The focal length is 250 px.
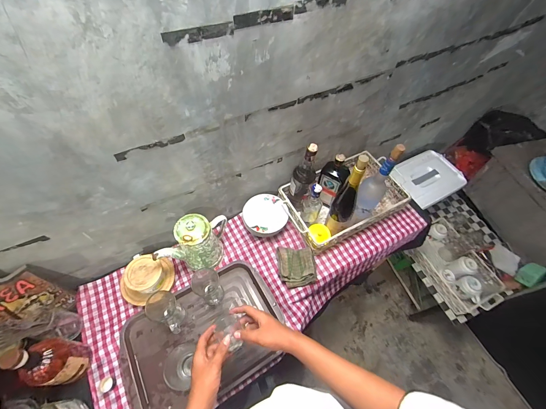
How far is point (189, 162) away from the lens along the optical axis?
63.8cm

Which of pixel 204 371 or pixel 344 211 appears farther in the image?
pixel 344 211

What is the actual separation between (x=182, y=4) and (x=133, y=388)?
84.8cm

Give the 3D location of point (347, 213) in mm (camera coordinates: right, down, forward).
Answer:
(235, 30, 790)

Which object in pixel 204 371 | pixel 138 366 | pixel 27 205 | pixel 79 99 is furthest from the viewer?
pixel 138 366

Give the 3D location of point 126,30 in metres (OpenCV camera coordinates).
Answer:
(-0.219, -0.261, 0.376)

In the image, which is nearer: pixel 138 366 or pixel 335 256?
pixel 138 366

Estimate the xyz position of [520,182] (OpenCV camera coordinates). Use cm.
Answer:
(121.8, -10.9, 124.0)

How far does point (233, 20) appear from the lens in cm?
43.7

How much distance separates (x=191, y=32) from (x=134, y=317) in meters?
0.758

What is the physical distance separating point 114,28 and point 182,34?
9.9 centimetres

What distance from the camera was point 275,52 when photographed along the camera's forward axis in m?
0.522

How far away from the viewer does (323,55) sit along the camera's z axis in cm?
58.4

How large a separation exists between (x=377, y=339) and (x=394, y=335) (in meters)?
0.123

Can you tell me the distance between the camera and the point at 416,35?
0.685 metres

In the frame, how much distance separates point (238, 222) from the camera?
920mm

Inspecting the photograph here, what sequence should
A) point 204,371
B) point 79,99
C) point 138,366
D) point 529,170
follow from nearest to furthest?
point 79,99 < point 204,371 < point 138,366 < point 529,170

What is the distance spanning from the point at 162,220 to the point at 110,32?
512 mm

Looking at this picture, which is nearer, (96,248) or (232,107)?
(232,107)

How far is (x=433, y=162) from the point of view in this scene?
4.339ft

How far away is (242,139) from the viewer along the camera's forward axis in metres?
0.666

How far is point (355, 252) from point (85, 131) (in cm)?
80.6

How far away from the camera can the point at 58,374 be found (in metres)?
0.579
